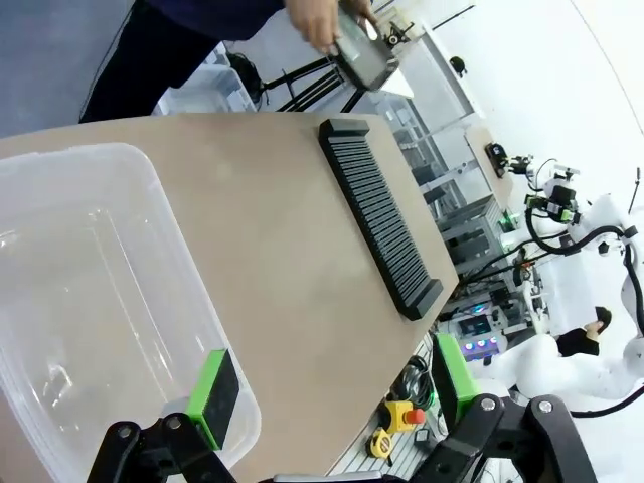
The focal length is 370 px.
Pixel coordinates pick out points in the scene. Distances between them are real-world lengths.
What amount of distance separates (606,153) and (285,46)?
142.48 inches

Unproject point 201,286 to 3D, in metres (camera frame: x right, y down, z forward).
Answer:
(-0.117, 0.038, 0.342)

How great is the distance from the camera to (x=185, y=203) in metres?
0.480

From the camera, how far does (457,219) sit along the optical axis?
2.828 metres

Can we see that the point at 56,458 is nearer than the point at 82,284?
Yes

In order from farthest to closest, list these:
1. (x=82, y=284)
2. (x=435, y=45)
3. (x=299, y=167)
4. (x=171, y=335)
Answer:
(x=435, y=45)
(x=299, y=167)
(x=171, y=335)
(x=82, y=284)

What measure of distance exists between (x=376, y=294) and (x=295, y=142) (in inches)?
13.96

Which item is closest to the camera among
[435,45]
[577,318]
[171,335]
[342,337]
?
[171,335]

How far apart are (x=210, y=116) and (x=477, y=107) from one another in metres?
3.235

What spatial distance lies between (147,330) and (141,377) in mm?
56

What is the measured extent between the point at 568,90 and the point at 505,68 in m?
0.778

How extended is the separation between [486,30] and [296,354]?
14.447 feet

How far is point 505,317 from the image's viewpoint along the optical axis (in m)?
2.617

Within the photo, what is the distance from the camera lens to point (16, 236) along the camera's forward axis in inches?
11.44

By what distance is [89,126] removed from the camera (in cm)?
39.4

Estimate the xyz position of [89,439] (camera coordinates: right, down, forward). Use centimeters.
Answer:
(-23.7, 19.6, 28.1)

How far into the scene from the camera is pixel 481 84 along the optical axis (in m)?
3.725

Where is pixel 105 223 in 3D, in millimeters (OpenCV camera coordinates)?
(-256, -27, 380)

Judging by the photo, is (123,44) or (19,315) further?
(123,44)

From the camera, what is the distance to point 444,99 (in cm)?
383.9

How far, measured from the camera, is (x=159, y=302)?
15.85 inches

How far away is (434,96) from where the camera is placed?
3.888 meters

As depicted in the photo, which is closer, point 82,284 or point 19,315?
point 19,315
